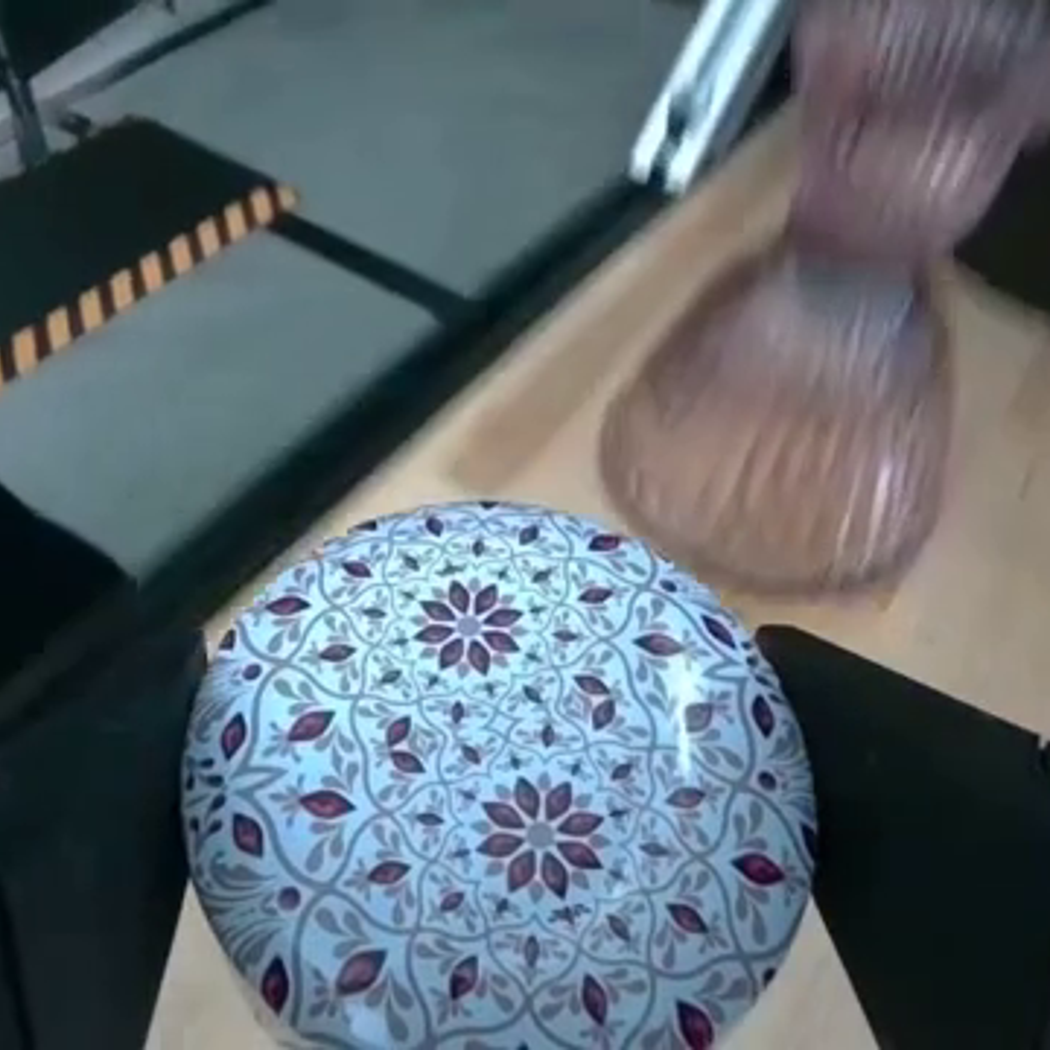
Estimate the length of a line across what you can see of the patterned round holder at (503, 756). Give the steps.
Physical size ≈ 5.8 cm
Opposite edges: (185, 775), (812, 775)
Apparent size = 812 − 185 = 627 px
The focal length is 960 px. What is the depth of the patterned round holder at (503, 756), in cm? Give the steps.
Distance from the camera = focal length × physical size / apparent size = 960 × 5.8 / 627 = 8.9 cm
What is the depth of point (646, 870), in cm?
8.2
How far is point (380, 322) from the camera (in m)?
1.54
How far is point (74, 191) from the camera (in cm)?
178.8
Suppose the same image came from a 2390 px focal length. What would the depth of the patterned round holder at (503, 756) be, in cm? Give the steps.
Distance from the camera = focal length × physical size / apparent size = 2390 × 5.8 / 627 = 22.1 cm
